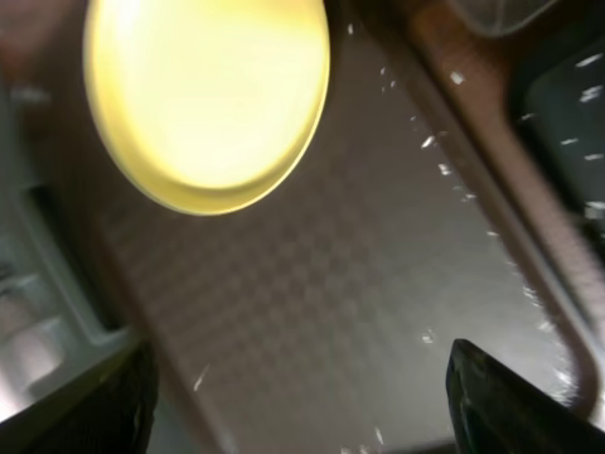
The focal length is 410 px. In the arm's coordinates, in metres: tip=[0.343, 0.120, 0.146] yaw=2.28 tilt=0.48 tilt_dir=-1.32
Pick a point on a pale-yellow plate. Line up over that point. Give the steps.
Pale-yellow plate: pixel (207, 68)
Where the gripper would land: (416, 231)
Error right in the image ≈ -0.141 m
Error up in the image ≈ 0.096 m
Image right, in the arm's axes = (cos(yaw), sin(yaw)) = (cos(2.28), sin(2.28)) = (-0.651, 0.759)
Image up, in the arm's axes = (-sin(yaw), cos(yaw)) = (-0.759, -0.651)
Move = error right × image right + error up × image up = -0.141 × (-0.651, 0.759) + 0.096 × (-0.759, -0.651) = (0.019, -0.170) m
Goal = tip + move = (0.343, 0.120) + (0.019, -0.170) = (0.362, -0.050) m
Distance to move = √(0.019² + (-0.170)²) = 0.171 m
Already lined up (within 0.02 m)? 0.171 ≥ 0.02, so no
